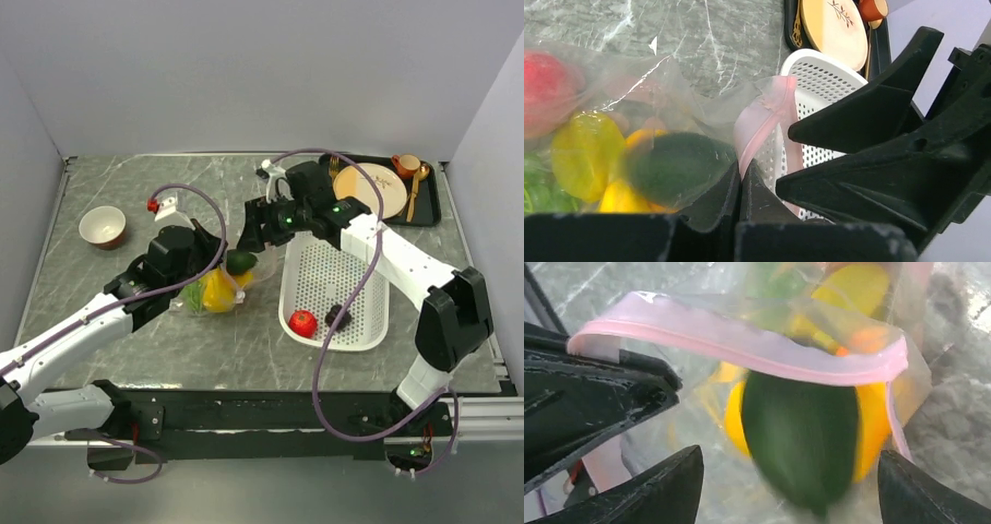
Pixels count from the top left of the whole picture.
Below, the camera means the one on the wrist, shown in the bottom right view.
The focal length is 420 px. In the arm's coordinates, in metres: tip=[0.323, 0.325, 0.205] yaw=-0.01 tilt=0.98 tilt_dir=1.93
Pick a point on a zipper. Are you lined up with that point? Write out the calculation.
Zipper: pixel (773, 355)
Where the gripper would land if lowered straight down: (917, 432)
Error right in the image ≈ 0.010 m (as if seen from straight overhead; perspective puts the point's pixel left of the landing spot)
Error up in the image ≈ 0.033 m
Image right, in the arm's axes = (cos(yaw), sin(yaw)) = (cos(-0.01), sin(-0.01)) = (1.000, -0.010)
Image up, in the arm's axes = (-sin(yaw), cos(yaw)) = (0.010, 1.000)
Move = error right × image right + error up × image up = 0.010 × (1.000, -0.010) + 0.033 × (0.010, 1.000) = (0.010, 0.033) m
Goal = tip + move = (0.323, 0.325) + (0.010, 0.033) = (0.333, 0.358) m
Length of the move = √(0.010² + 0.033²) = 0.034 m
Lined up (within 0.02 m)? 0.034 ≥ 0.02, so no
